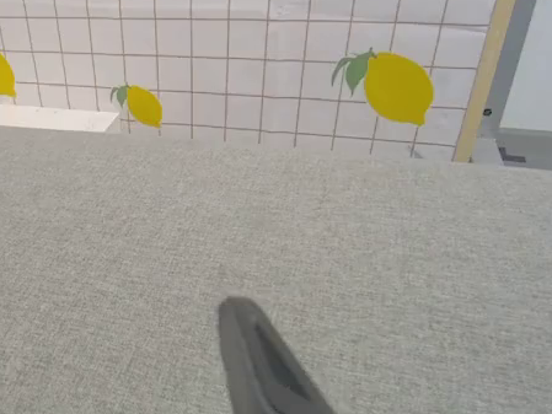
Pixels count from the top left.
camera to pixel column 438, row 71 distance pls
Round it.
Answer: Approx. 84 centimetres
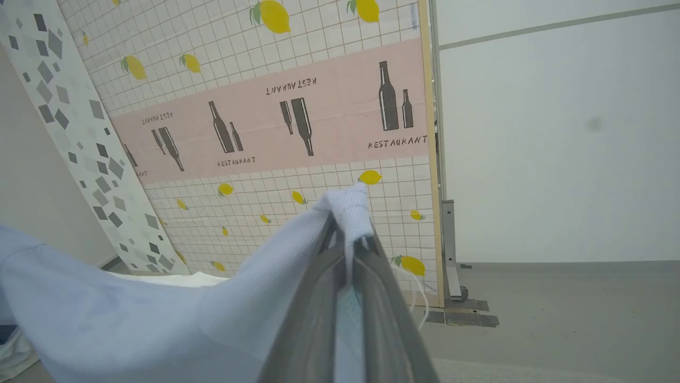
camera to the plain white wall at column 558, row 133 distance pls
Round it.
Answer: Approx. 81 centimetres
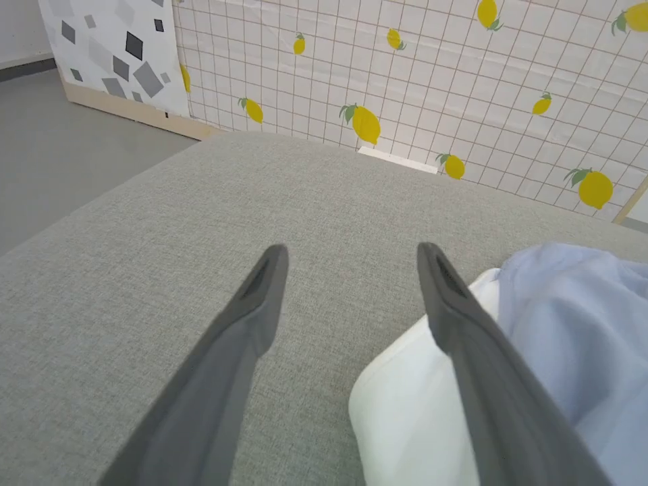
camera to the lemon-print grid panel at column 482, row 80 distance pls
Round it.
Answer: Approx. 71 centimetres
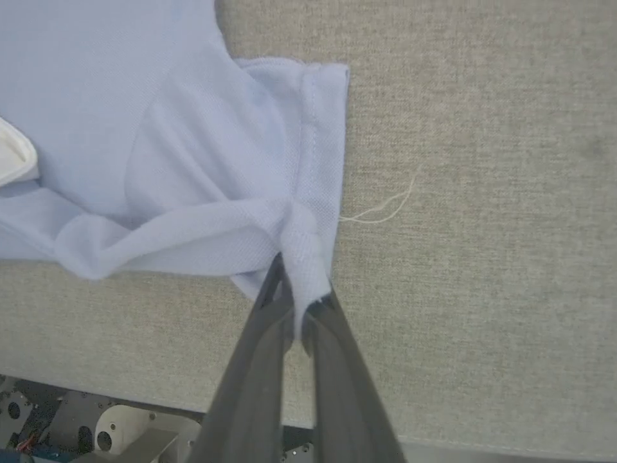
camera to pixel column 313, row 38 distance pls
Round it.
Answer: Approx. 14 centimetres
